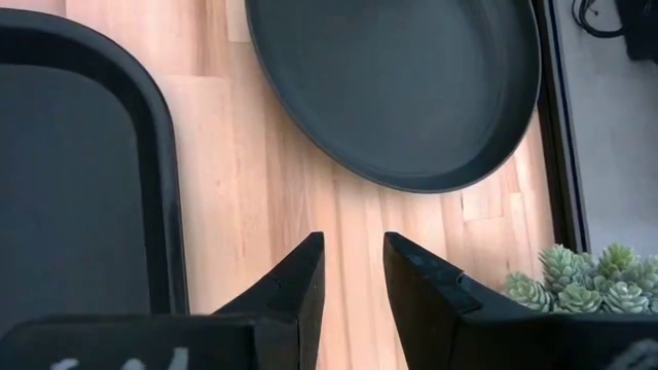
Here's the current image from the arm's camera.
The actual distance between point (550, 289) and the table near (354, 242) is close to 0.131 m.
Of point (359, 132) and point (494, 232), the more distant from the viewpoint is point (494, 232).
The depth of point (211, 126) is 0.222 m.
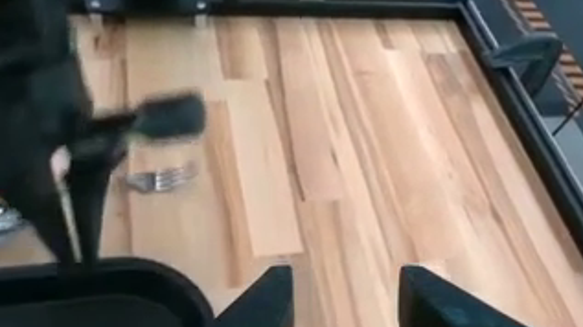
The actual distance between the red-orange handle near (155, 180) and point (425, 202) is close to 0.241 m.
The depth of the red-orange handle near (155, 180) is 0.507 m.
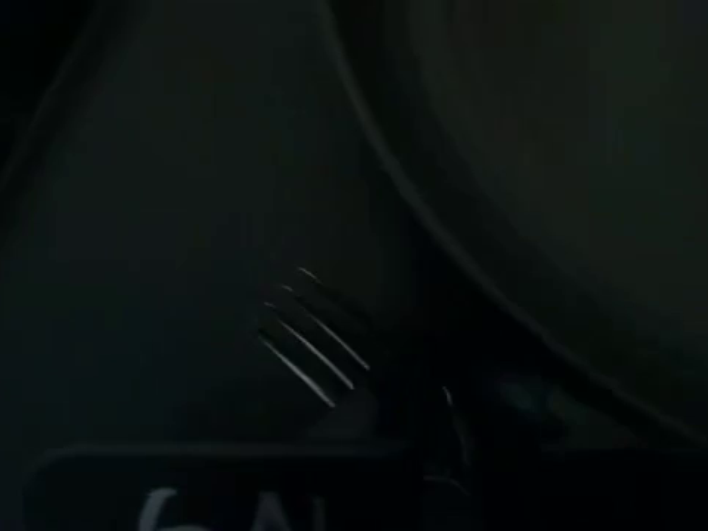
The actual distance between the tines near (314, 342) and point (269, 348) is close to 0.011 m.
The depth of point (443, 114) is 0.124 m.
